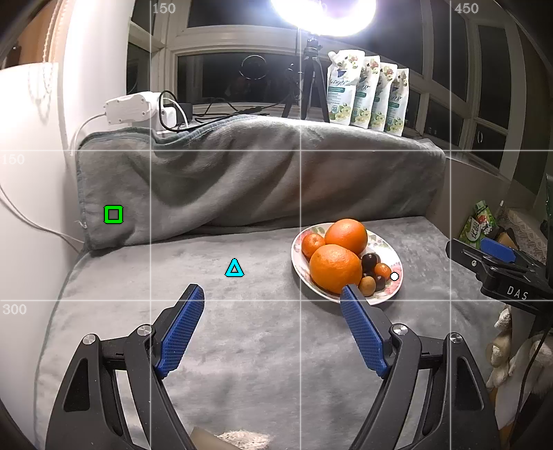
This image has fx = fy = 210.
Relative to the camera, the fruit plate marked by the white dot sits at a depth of 274mm.
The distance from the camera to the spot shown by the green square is 296mm.
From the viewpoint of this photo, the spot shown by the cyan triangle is 315mm away.
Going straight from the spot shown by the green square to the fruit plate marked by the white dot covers 470mm.
